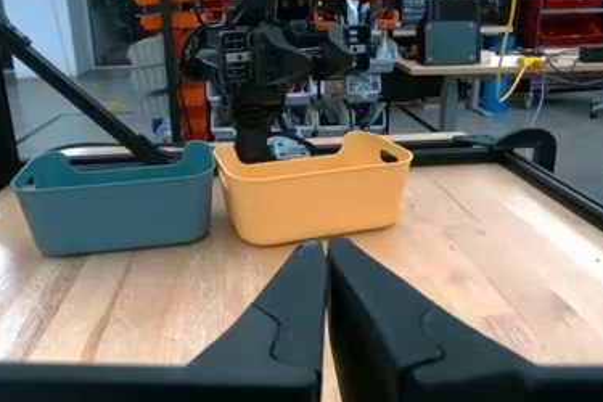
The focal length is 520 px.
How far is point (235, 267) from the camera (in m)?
0.502
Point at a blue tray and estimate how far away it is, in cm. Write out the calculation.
Pixel: (118, 208)
Edge pixels: (21, 207), (210, 192)
Span in pixels = √((210 − 21)² + (207 − 192)²) = 190 px
Real span ≈ 18.5 cm
Distance from the camera = focal length × real span ÷ span in pixels = 520 × 18.5 ÷ 190 = 50.6 cm
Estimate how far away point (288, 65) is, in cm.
55.4
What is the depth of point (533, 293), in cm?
43.9
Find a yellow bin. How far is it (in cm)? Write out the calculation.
Pixel: (325, 196)
Edge pixels: (225, 197), (406, 179)
Span in pixels = √((406 − 225)² + (197 − 179)²) = 182 px
Real span ≈ 18.9 cm
Distance from the camera = focal length × real span ÷ span in pixels = 520 × 18.9 ÷ 182 = 54.0 cm
